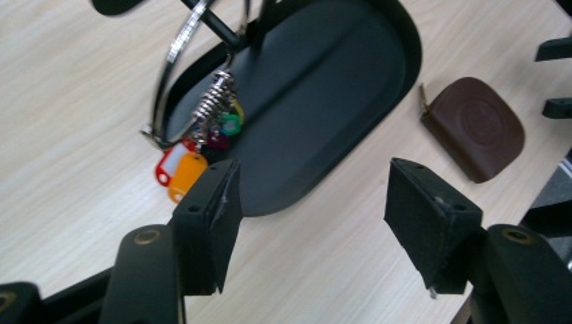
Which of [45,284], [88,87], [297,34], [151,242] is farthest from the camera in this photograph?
[297,34]

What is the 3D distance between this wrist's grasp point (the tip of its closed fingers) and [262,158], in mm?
173

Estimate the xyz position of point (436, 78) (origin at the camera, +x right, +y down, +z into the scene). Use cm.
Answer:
(17.7, -9.8, 34.4)

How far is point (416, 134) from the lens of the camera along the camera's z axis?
0.325m

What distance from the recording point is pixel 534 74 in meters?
0.381

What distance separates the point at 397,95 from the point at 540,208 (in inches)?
16.95

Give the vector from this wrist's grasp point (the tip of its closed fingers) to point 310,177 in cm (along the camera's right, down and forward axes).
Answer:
(1.5, 0.8, 17.8)

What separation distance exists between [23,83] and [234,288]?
252mm

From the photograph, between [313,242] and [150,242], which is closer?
[150,242]

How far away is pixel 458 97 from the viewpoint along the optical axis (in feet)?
1.037

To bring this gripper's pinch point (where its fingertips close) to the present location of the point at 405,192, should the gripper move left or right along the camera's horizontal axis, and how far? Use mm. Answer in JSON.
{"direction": "right", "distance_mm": 27}

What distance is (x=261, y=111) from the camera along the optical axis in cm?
28.9

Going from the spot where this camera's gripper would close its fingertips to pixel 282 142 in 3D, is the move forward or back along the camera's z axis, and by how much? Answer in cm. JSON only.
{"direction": "forward", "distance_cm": 17.6}

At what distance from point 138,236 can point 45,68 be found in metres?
0.275

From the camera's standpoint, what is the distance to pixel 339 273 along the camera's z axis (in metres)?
0.282

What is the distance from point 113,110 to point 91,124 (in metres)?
0.023

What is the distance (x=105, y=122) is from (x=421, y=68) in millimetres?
338

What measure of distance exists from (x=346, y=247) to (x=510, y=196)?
0.215 metres

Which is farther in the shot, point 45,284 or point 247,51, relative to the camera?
point 247,51

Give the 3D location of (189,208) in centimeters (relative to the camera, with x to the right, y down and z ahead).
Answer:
(-2.4, 1.1, 7.2)

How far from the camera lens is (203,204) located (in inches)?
2.90

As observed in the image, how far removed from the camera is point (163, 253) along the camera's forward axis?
0.062 m

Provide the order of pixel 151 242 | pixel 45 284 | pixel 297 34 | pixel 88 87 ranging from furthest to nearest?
pixel 297 34, pixel 88 87, pixel 45 284, pixel 151 242

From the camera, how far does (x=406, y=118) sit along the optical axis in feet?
1.070

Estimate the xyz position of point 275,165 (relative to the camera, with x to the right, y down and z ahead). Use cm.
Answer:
(-1.0, 0.3, 28.5)

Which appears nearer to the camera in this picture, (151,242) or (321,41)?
(151,242)

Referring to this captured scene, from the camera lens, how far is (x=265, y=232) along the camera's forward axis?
0.896 ft
